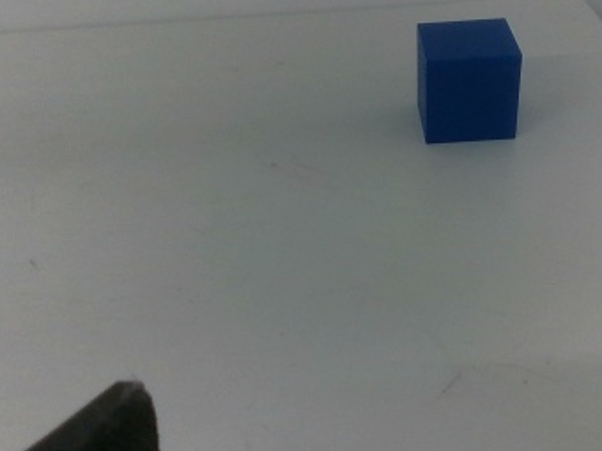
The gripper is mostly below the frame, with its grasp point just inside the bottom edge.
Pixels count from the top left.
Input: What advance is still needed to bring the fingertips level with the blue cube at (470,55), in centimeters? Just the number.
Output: 32.7
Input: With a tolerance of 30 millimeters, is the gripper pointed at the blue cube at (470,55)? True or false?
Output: False
